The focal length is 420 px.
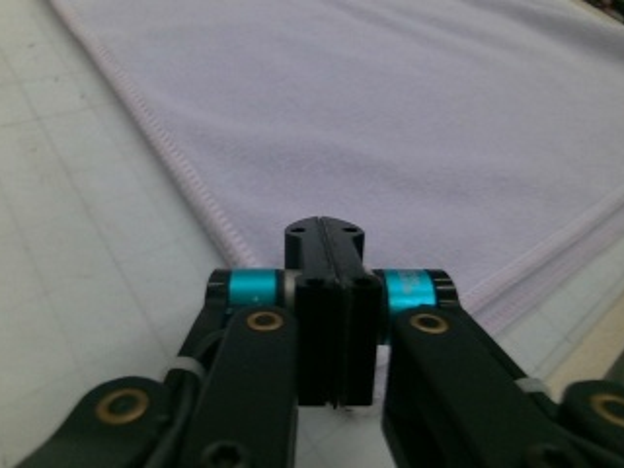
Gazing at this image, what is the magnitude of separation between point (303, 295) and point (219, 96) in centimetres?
13.3

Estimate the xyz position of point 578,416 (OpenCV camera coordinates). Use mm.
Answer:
(34, 23, 56)

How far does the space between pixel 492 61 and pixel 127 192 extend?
9.82 inches

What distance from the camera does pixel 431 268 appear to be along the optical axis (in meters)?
0.156

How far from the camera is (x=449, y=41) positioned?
28.5 centimetres

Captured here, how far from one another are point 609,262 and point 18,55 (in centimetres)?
26.1

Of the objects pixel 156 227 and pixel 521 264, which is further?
pixel 521 264

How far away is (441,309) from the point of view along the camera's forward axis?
0.272 ft

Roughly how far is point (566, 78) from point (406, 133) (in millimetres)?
161

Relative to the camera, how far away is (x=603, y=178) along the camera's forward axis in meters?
0.227

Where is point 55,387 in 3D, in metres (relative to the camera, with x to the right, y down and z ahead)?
(-0.062, 0.037, 0.098)

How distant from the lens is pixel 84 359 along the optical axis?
10.3 centimetres

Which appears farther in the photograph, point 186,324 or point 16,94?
point 16,94

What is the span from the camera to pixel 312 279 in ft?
0.269

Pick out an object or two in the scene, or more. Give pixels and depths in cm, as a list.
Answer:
- towel (412, 108): 22.2 cm

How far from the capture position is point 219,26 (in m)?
0.220

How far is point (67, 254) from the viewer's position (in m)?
0.119

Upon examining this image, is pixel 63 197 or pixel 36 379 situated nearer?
pixel 36 379
